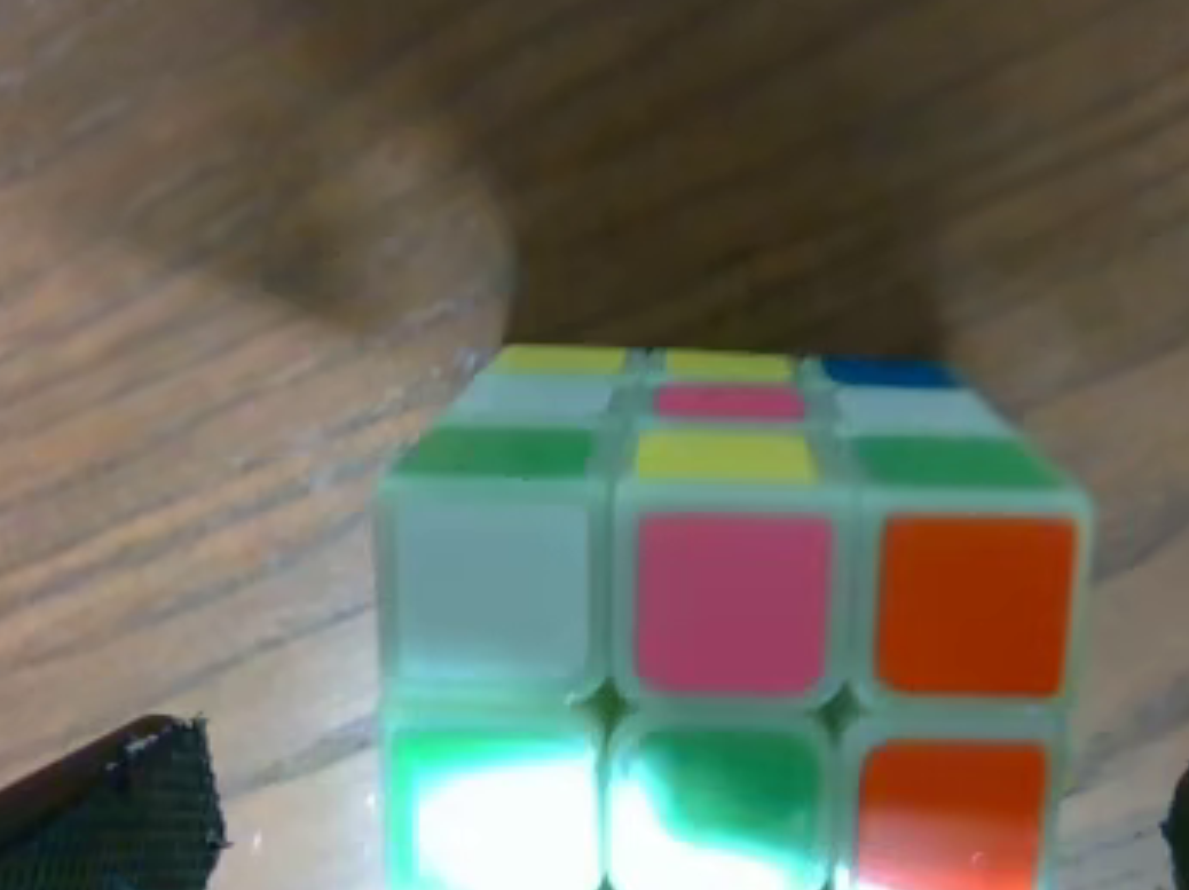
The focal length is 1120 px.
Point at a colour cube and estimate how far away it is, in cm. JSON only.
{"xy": [737, 554], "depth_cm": 8.6}
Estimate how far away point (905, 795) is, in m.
0.090
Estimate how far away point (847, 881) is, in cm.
9.3
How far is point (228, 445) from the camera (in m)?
0.144
